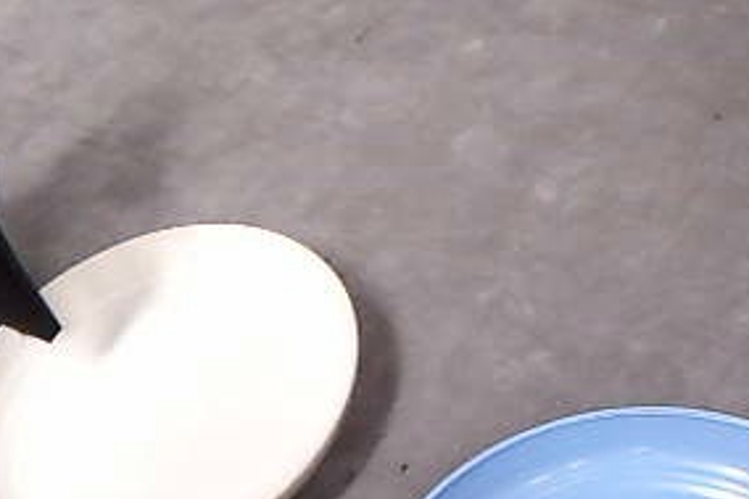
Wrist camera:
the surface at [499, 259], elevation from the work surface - 0 mm
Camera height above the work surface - 397 mm
